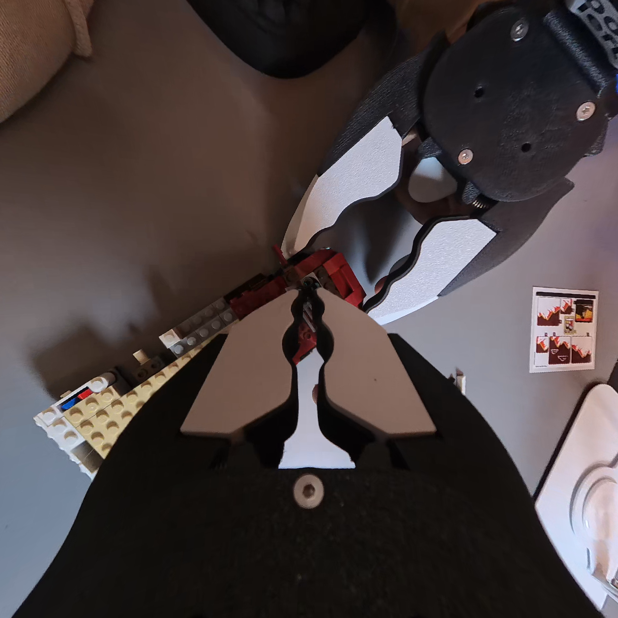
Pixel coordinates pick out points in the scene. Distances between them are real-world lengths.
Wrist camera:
- pixel [511, 295] to pixel [554, 496] straight line: 0.21m.
- pixel [79, 249] → pixel [536, 420] length: 0.40m.
- pixel [511, 295] observed depth: 0.24m.
- sensor-to-pixel [536, 420] distance: 0.26m.
- depth offset pixel [288, 460] relative to pixel [79, 249]: 0.04m.
- pixel [554, 496] depth value: 0.26m.
- 3D dist pixel [288, 460] to pixel [265, 180]: 0.20m.
